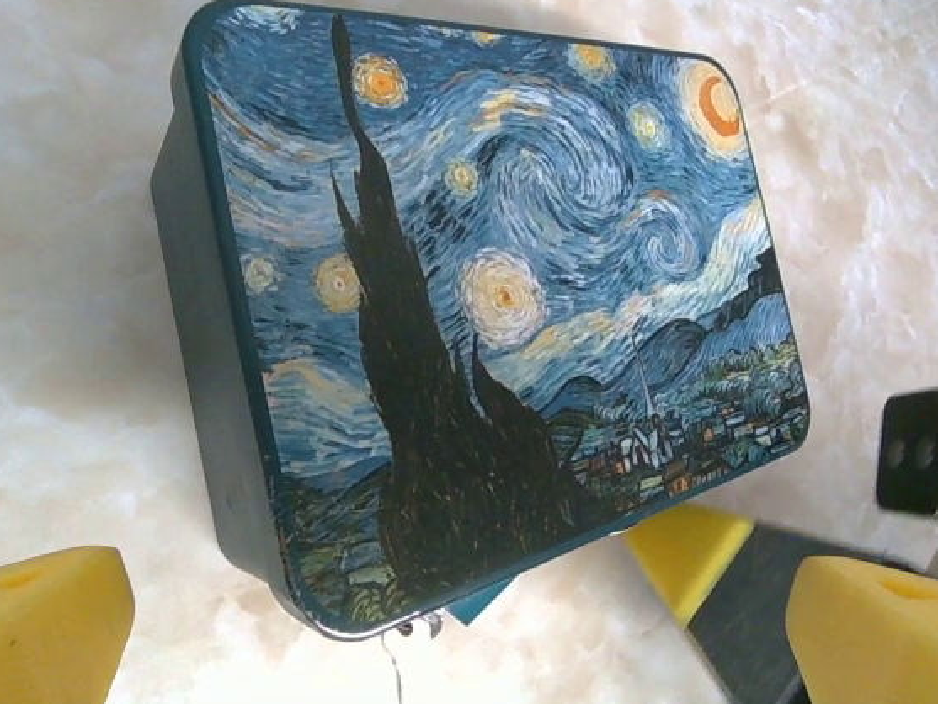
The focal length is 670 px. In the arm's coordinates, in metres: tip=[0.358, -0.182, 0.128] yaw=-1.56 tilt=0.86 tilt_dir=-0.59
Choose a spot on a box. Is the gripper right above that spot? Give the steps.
Box: pixel (500, 305)
Going straight down, the gripper lands at: (349, 561)
Error right in the image ≈ 0.034 m
Error up in the image ≈ 0.055 m
Image right, in the arm's axes = (cos(yaw), sin(yaw)) = (cos(-1.56), sin(-1.56)) = (0.011, -1.000)
Image up, in the arm's axes = (-sin(yaw), cos(yaw)) = (1.000, 0.011)
Move = error right * image right + error up * image up = 0.034 * (0.011, -1.000) + 0.055 * (1.000, 0.011) = (0.055, -0.033) m
Target = tip + move = (0.358, -0.182) + (0.055, -0.033) = (0.413, -0.215) m
Distance to move = sqrt(0.055^2 + (-0.033)^2) = 0.064 m
Lined up (within 0.02 m)? 0.064 >= 0.02, so no
